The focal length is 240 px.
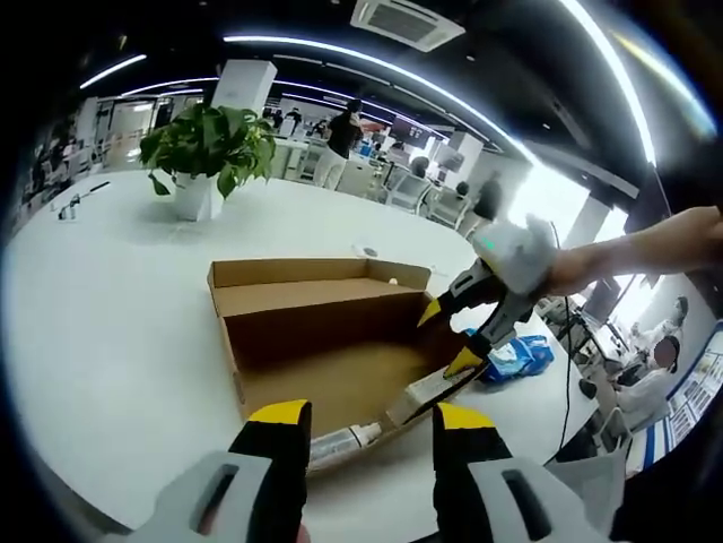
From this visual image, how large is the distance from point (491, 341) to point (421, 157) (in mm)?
2611

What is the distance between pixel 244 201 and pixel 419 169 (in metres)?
2.272

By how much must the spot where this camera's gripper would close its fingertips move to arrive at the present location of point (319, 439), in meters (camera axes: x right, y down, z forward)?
(-0.048, 0.087, 0.067)

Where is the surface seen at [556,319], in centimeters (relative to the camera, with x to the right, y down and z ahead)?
(183.2, 25.4, 184.3)

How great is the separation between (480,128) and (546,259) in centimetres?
550.6

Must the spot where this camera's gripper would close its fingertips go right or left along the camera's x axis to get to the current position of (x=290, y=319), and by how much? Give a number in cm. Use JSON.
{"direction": "left", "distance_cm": 8.5}

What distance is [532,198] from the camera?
3.796m

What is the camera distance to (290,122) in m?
3.796

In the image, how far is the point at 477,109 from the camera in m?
3.020

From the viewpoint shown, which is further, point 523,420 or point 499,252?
point 523,420

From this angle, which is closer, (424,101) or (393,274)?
(393,274)

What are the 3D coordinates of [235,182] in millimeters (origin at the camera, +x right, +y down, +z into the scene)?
(-280, -228, 389)

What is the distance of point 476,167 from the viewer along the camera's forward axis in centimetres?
483.7

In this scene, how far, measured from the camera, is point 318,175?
2507 mm

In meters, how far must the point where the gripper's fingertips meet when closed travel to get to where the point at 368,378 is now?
0.191

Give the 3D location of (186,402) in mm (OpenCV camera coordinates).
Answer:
(-203, 118, 181)

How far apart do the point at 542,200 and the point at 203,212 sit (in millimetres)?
5240

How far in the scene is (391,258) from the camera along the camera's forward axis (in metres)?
0.642

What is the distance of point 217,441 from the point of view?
16.7cm

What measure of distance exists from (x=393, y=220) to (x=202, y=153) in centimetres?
76.7

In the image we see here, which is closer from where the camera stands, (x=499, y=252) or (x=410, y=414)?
(x=499, y=252)

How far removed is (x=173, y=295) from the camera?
0.274m

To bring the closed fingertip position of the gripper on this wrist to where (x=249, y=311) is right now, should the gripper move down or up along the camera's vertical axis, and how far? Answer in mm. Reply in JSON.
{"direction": "up", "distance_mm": 33}

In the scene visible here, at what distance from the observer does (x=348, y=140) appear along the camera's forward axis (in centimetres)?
223.9

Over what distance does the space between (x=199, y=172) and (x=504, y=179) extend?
5698 millimetres

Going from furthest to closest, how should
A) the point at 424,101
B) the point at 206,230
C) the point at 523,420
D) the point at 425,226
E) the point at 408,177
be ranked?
the point at 424,101
the point at 408,177
the point at 425,226
the point at 206,230
the point at 523,420

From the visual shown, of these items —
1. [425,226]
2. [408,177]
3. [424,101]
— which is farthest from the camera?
[424,101]
